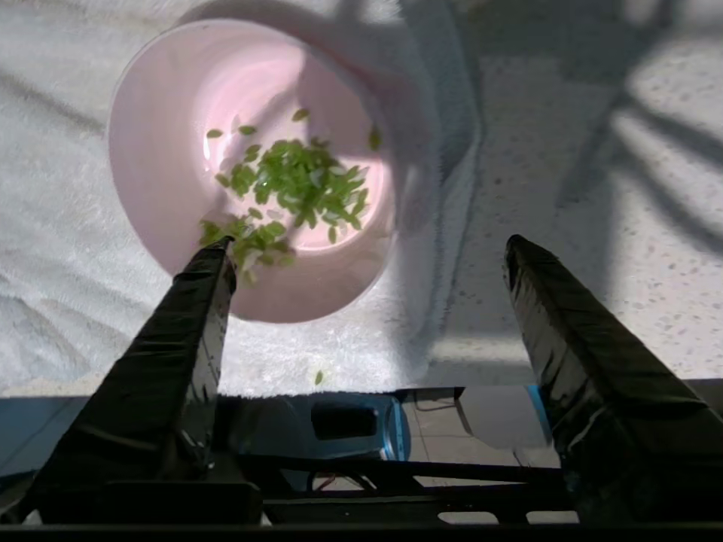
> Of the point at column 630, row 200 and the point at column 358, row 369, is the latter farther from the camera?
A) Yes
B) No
A
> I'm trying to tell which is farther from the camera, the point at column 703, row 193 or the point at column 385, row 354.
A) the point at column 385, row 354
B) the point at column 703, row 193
A
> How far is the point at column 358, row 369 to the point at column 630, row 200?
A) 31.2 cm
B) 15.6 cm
B
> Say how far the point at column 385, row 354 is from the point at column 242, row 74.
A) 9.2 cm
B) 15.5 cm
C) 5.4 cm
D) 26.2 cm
B
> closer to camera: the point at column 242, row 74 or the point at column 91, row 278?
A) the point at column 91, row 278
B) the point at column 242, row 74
B
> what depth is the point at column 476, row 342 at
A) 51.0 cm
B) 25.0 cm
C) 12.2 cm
B
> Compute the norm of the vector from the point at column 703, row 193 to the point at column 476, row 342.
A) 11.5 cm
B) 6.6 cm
A
